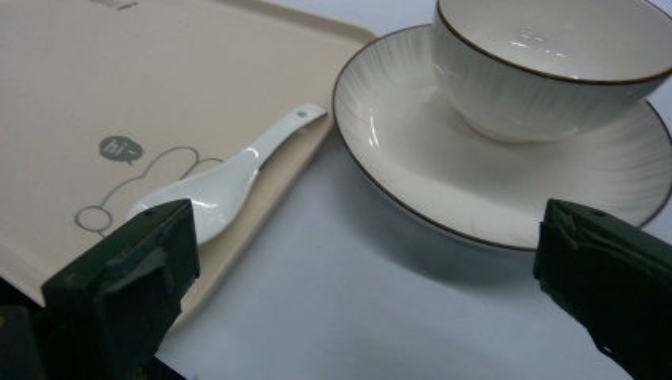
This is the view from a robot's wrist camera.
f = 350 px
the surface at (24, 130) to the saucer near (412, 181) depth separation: 34 millimetres.
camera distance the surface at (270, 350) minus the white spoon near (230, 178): -38 millimetres.
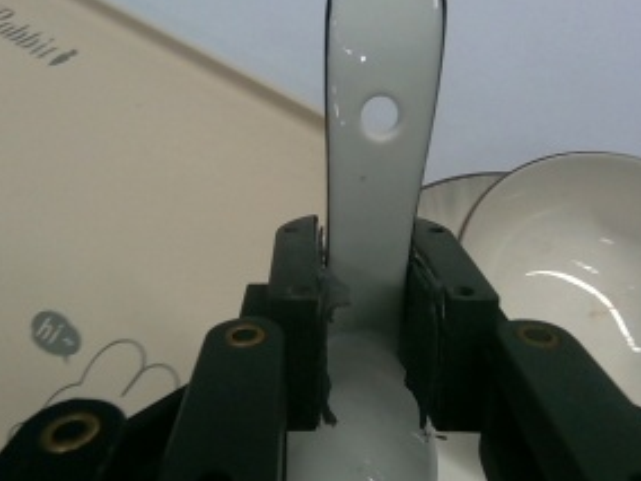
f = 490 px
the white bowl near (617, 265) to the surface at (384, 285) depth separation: 113 millimetres.
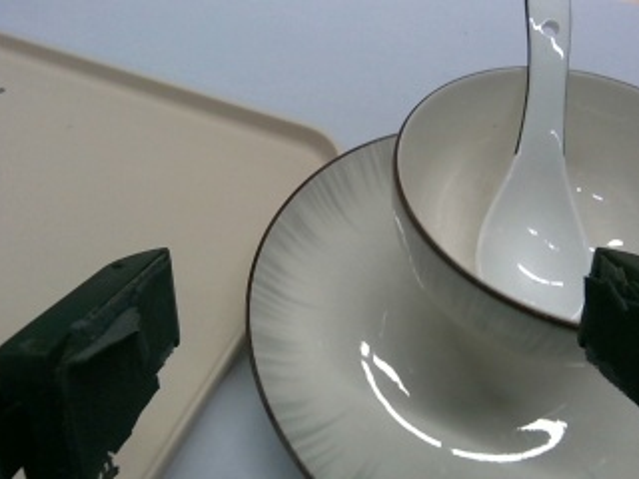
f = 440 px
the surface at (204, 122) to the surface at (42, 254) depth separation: 47 millimetres.
